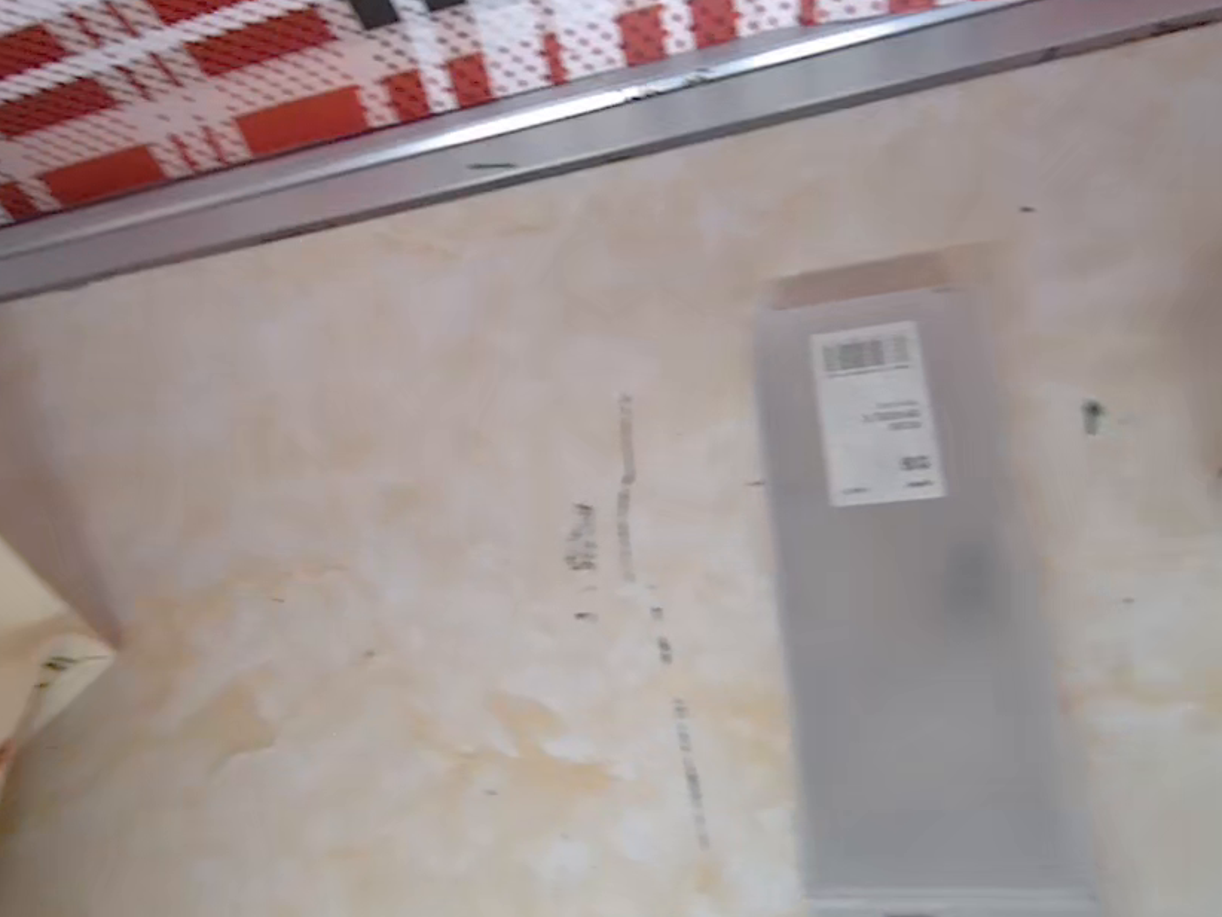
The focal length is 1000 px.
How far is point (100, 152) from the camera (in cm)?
50.2
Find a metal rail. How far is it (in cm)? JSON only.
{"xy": [430, 179], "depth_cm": 43.8}
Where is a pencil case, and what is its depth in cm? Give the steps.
Pixel: (913, 626)
Edge pixels: (790, 696), (1052, 661)
Span in the image = √((1052 − 790)² + (696 − 661)²) = 264 px
Real span ≈ 7.5 cm
Distance = focal length × real span ÷ span in the image = 1000 × 7.5 ÷ 264 = 28.4 cm
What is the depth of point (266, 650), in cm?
37.6
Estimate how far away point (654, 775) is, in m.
0.318
